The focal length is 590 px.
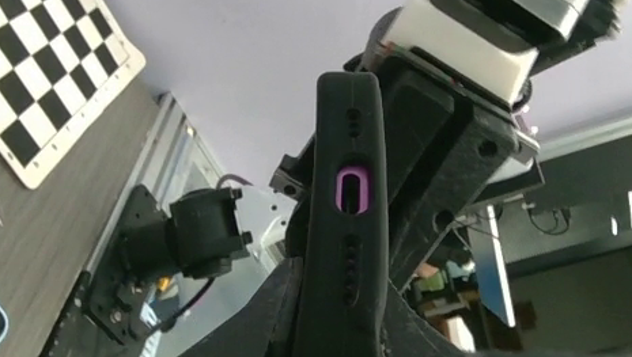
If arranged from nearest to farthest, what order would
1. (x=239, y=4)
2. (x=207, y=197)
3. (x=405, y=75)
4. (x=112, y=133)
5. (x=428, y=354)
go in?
(x=428, y=354)
(x=405, y=75)
(x=207, y=197)
(x=112, y=133)
(x=239, y=4)

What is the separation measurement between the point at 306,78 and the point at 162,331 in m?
0.413

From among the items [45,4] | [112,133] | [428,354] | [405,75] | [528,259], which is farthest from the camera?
[528,259]

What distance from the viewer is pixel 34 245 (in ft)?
1.769

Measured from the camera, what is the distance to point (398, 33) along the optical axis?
0.746 feet

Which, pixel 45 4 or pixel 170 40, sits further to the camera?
pixel 170 40

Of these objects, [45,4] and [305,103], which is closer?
[45,4]

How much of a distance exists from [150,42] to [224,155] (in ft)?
0.696

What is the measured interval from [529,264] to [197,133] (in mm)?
4491

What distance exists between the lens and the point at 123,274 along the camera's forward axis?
630 mm

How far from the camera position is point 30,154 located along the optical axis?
0.569 m

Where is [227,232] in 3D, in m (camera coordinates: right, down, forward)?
(-0.089, 0.055, 0.600)

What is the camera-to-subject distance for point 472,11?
8.23 inches

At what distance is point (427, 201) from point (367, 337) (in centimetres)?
14.6

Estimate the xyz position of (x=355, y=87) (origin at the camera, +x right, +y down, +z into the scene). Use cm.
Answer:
(0.8, -1.8, 11.5)

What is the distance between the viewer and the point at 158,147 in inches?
31.71

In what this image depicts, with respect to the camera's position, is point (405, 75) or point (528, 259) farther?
point (528, 259)

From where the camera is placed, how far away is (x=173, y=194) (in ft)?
2.628

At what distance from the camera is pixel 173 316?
2.251ft

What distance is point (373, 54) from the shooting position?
227 millimetres

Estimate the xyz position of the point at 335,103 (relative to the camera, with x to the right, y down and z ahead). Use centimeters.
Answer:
(0.4, -1.4, 11.2)

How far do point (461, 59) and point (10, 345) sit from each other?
0.434m

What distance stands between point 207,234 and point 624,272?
484.9cm
